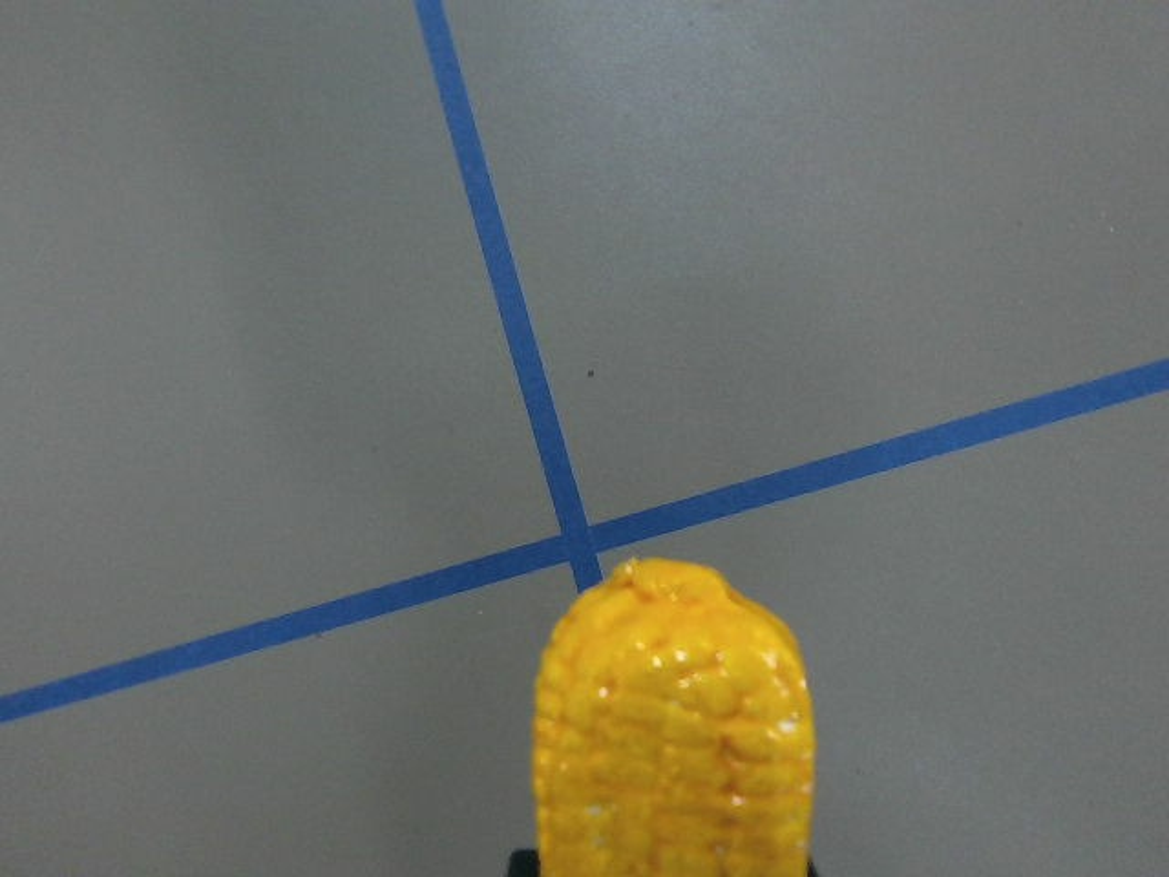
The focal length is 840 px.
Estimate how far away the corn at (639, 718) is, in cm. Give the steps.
Actual span ≈ 4.5 cm
Edges: (536, 718), (811, 718)
Apparent span = 811 − 536 = 275 px
Depth = focal length × actual span ÷ apparent span = 840 × 4.5 ÷ 275 = 13.7 cm
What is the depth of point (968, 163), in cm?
29.3
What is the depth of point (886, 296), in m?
0.295
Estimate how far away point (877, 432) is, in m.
0.294
